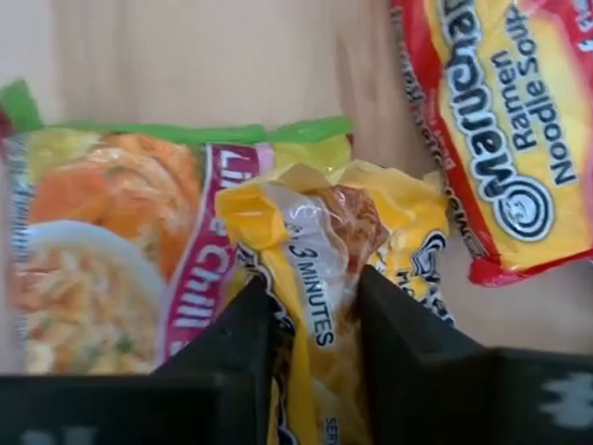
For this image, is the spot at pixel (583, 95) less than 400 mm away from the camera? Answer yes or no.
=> Yes.
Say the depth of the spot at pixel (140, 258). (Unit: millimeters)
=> 98 mm.
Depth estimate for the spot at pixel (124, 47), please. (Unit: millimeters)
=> 126 mm.
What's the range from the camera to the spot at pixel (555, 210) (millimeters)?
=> 143 mm.
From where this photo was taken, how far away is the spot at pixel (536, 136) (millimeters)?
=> 144 mm.
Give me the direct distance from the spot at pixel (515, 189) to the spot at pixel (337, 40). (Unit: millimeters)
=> 82 mm.
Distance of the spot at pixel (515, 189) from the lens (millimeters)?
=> 144 mm.
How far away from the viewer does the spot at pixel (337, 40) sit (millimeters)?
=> 148 mm.
